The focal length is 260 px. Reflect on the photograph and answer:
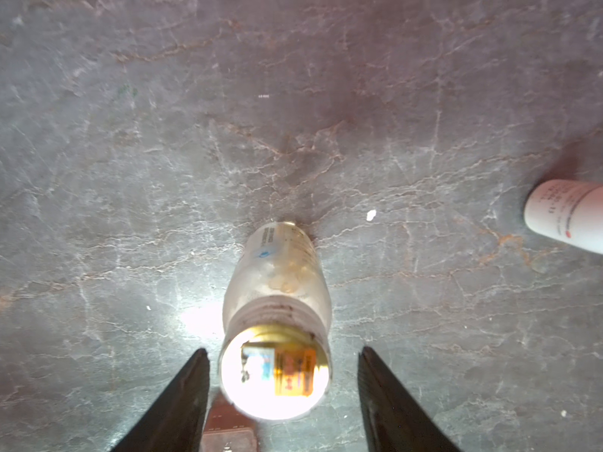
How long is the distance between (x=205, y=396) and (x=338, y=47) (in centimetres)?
17.3

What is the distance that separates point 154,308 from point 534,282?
10.83 inches

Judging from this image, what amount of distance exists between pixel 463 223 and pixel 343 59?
0.416ft

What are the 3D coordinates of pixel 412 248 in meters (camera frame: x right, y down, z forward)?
(0.076, 0.014, 0.184)

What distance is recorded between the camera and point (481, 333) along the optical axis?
0.207m

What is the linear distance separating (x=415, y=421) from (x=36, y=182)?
230mm

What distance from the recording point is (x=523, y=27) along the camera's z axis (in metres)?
0.153

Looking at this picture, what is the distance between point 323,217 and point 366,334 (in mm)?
93

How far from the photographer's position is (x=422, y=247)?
18.5cm

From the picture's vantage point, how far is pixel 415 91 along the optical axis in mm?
158

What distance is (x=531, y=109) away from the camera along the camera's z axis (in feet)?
0.543

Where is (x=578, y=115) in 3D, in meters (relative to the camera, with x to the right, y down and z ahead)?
(0.167, -0.063, 0.169)

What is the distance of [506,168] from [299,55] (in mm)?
146

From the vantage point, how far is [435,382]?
21.7 centimetres

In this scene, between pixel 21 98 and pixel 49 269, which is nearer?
pixel 21 98

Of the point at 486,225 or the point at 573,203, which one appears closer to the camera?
the point at 573,203

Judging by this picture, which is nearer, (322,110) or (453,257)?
(322,110)

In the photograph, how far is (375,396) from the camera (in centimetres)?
8.1

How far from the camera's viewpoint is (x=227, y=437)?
188 mm

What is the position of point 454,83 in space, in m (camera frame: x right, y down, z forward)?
(0.090, -0.079, 0.158)

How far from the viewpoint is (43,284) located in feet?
0.560
